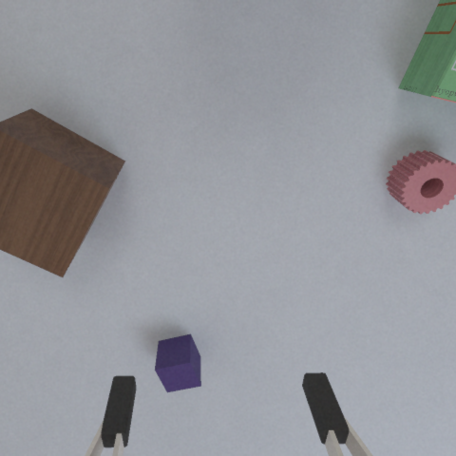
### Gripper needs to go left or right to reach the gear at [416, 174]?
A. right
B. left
A

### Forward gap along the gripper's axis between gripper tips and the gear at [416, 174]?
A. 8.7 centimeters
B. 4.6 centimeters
A

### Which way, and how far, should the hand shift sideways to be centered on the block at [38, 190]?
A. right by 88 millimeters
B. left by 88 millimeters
B

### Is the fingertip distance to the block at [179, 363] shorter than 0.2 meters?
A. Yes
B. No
A

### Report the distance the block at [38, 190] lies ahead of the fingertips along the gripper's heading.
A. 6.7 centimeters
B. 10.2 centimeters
A

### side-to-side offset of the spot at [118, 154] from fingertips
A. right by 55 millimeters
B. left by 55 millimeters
B

